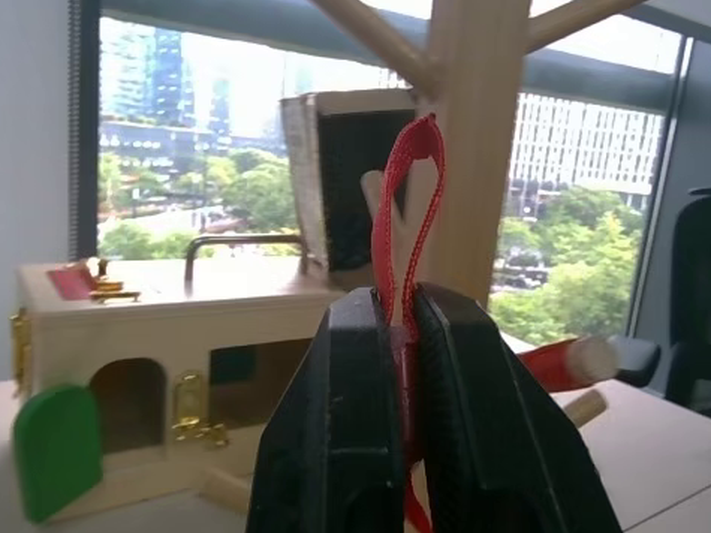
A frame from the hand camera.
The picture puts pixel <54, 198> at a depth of 0.670 metres.
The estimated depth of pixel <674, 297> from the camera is 1.029 metres.
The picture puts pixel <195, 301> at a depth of 0.358 metres.
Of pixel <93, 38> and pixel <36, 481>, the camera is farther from pixel <93, 38>.
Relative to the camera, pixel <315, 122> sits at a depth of 0.366 metres.
